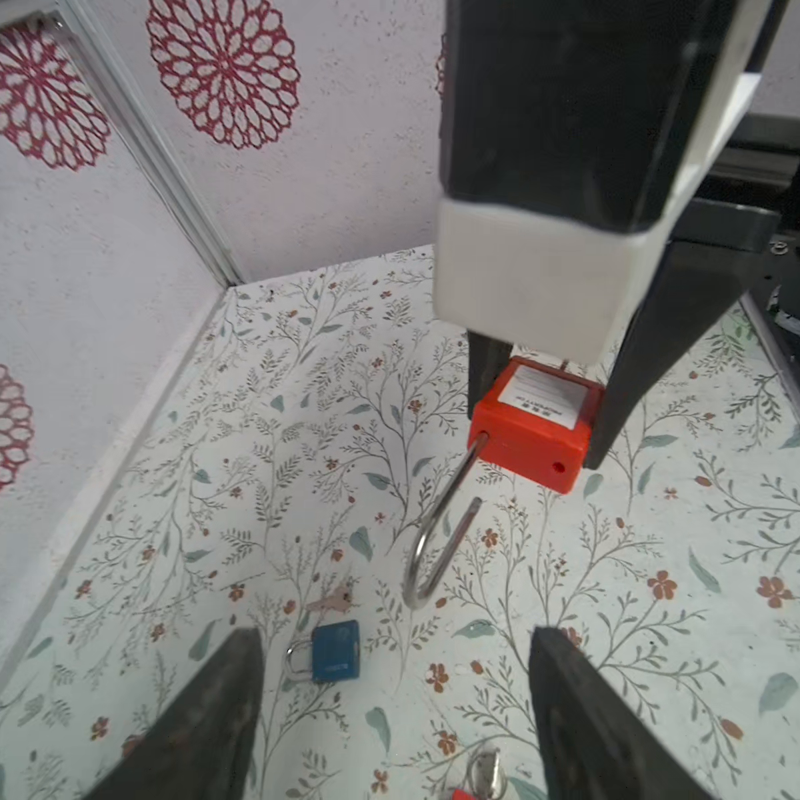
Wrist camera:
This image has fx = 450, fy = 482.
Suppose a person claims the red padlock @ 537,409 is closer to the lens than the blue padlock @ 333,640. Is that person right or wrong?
right
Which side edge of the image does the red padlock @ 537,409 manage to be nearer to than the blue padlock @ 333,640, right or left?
right
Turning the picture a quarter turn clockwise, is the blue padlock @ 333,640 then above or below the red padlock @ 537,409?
above
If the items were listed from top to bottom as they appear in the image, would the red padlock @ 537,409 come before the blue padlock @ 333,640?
yes
